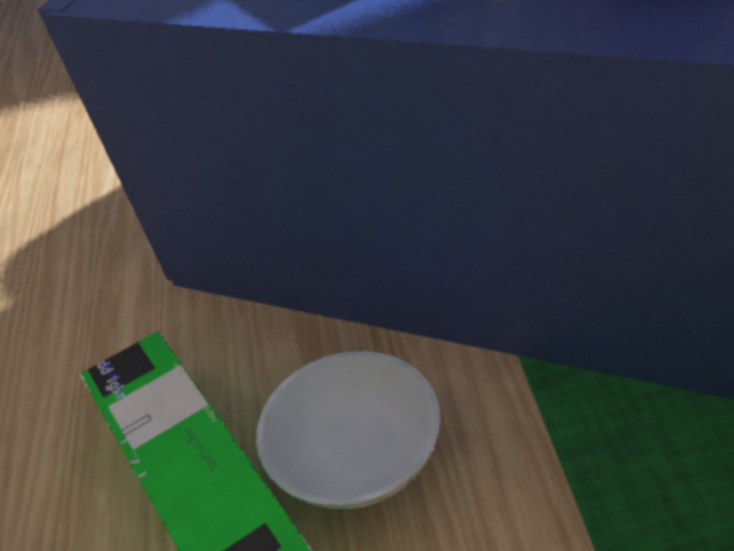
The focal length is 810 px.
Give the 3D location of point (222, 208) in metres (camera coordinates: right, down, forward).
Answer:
(-0.078, -0.036, 0.445)

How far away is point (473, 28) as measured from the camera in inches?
12.75

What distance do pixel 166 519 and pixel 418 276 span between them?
17.1 cm

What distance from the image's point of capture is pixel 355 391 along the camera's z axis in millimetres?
423

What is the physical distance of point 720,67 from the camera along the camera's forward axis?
28.0cm

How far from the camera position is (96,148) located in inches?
25.69

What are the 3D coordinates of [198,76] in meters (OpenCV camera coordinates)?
(-0.078, -0.092, 0.384)

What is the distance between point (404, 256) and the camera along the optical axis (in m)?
0.414

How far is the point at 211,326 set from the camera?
48.9 cm

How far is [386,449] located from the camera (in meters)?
0.400

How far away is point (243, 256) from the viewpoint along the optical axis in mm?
469

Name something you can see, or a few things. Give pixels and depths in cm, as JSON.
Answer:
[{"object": "box", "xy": [222, 519], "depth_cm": 34.4}, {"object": "bowl", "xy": [349, 430], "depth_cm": 41.2}]

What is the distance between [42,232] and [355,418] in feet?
0.976
